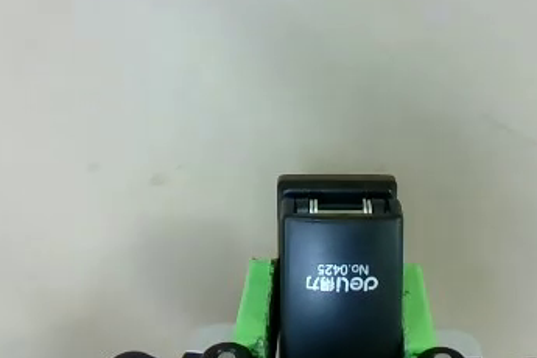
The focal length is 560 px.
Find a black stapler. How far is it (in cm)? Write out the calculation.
Pixel: (340, 340)
Opposite edges: (277, 327), (402, 327)
Apparent span = 402 - 277 = 125 px
Real span ~ 2.7 cm
Distance from the camera = focal length * real span / apparent span = 560 * 2.7 / 125 = 12.1 cm
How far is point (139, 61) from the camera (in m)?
0.21
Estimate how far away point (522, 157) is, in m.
0.22
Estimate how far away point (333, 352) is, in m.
0.12
